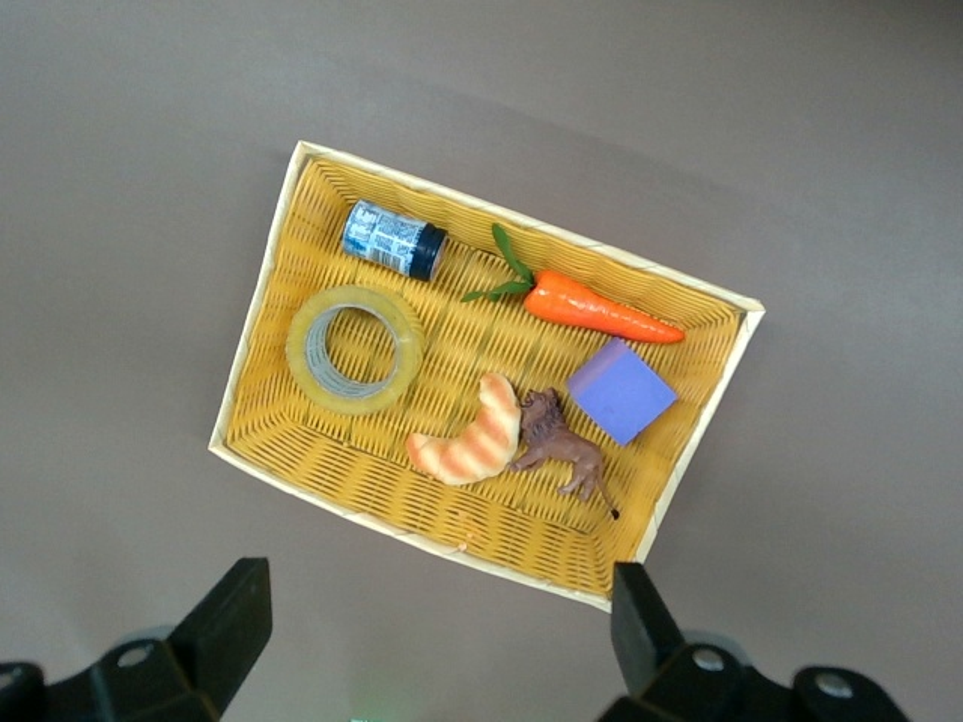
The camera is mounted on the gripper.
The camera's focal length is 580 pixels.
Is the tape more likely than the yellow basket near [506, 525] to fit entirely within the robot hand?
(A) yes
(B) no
A
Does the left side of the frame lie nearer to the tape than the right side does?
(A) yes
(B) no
A
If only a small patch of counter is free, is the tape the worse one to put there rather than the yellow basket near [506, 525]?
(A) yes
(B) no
B
